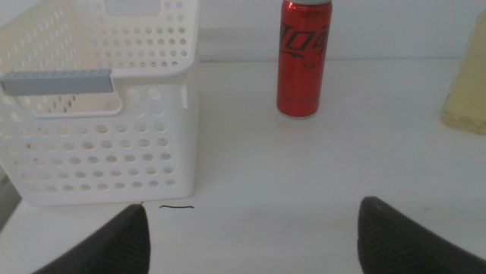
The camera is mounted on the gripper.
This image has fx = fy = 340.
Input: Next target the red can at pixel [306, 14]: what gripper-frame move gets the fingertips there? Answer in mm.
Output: Right 62 mm / up 57 mm / forward 278 mm
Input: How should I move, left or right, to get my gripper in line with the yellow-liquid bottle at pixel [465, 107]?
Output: Right
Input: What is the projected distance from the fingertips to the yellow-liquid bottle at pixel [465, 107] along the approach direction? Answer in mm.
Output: 298 mm
